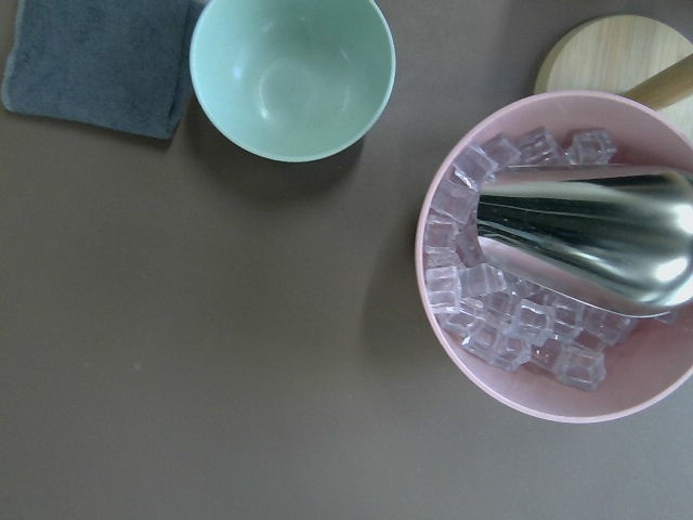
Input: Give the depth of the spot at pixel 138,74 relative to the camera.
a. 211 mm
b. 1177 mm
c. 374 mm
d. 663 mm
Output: c.
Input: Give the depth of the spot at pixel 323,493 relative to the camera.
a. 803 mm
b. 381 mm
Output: b.
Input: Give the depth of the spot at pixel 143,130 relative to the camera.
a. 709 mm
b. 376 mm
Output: b.
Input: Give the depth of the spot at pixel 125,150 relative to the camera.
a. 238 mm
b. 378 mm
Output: b.
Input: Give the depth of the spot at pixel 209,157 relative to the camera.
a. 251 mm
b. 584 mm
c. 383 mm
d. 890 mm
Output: c.
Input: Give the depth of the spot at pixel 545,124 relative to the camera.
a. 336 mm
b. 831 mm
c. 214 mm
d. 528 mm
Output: a.
